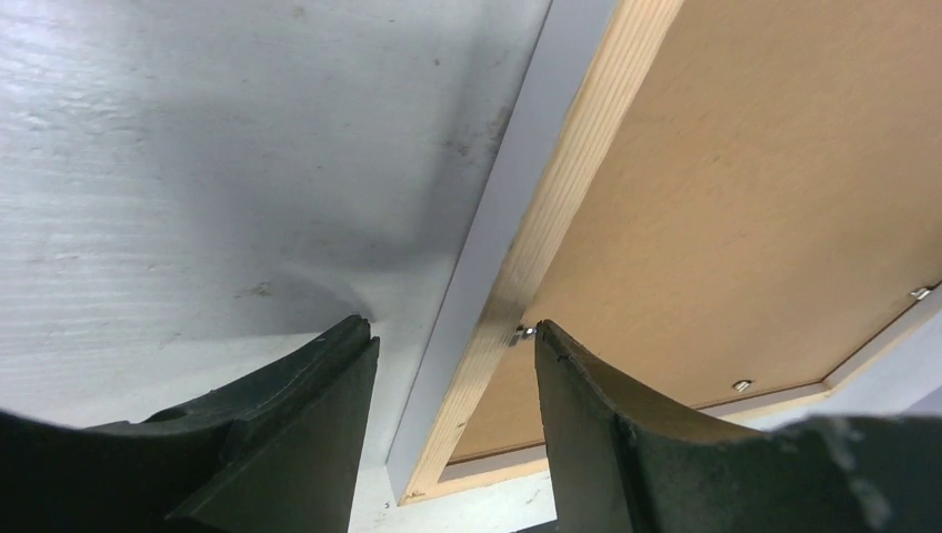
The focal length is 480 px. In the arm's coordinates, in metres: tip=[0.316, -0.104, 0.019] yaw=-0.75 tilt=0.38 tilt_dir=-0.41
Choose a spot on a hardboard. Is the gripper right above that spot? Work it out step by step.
Hardboard: at (750, 249)
Where the gripper would land: (451, 325)
Offset right in the image ≈ 0.130 m
Offset up in the image ≈ -0.012 m (measured parallel to the ground, though from here the point appears above the landing spot)
Image right, in the arm's axes = (cos(yaw), sin(yaw)) = (cos(-0.75), sin(-0.75)) = (0.732, -0.682)
Image up, in the arm's axes = (-sin(yaw), cos(yaw)) = (0.682, 0.732)
Move = offset right × image right + offset up × image up = 0.130 × (0.732, -0.682) + (-0.012) × (0.682, 0.732) = (0.087, -0.097) m
New position = tip + move = (0.316, -0.104) + (0.087, -0.097) = (0.403, -0.201) m
Distance to move = √(0.087² + (-0.097)²) = 0.130 m
Lined up (within 0.02 m)? 0.130 ≥ 0.02, so no
